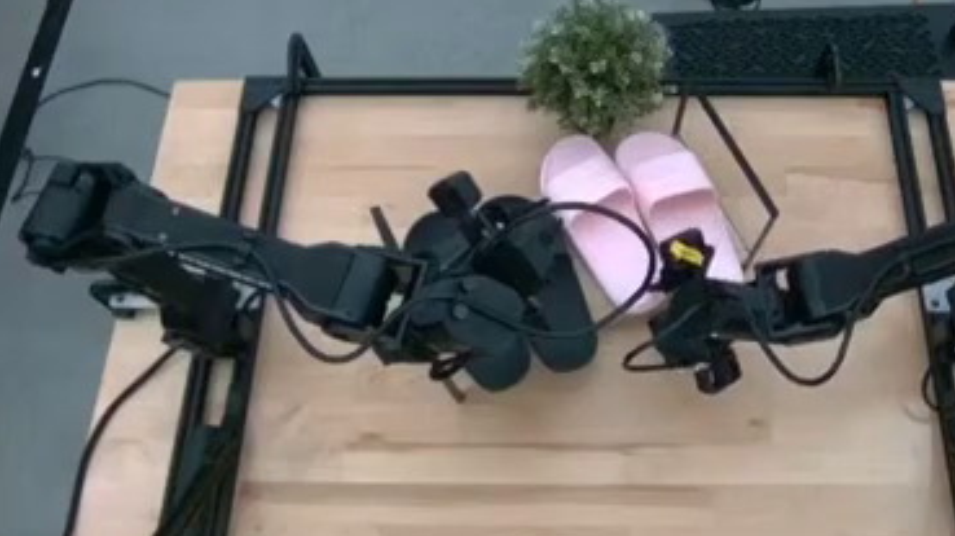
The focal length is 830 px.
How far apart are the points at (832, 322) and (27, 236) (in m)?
0.70
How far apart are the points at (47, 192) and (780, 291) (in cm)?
64.9
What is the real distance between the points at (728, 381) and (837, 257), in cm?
22.5
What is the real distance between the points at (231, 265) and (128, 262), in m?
0.17
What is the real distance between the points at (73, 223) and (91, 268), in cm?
3.9
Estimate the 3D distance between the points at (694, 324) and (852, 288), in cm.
14.8
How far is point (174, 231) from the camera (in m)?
0.65
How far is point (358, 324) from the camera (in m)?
0.66
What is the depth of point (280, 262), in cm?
66.6
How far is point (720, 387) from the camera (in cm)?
91.3
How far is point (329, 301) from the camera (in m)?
0.66
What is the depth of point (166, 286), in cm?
82.4
